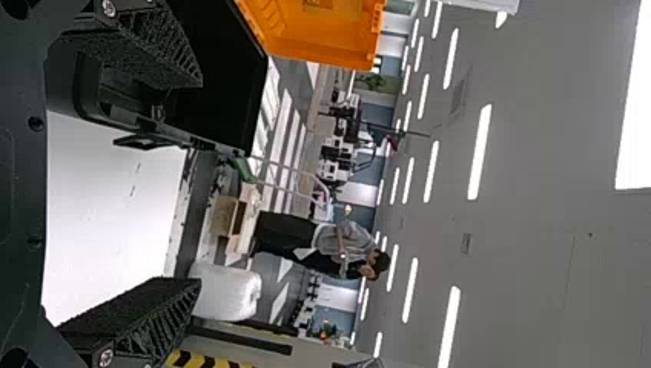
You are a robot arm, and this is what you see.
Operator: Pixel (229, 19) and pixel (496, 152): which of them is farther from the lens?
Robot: pixel (496, 152)
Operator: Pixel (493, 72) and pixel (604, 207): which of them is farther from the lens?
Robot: pixel (493, 72)
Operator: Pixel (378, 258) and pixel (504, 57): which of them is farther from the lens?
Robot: pixel (504, 57)
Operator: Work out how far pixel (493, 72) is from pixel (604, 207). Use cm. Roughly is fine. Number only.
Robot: 305
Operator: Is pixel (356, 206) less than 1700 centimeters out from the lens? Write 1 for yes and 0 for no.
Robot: 1
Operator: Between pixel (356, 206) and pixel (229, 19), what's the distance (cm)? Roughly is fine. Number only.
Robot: 1186
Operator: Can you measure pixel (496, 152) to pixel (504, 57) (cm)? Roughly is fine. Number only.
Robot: 138
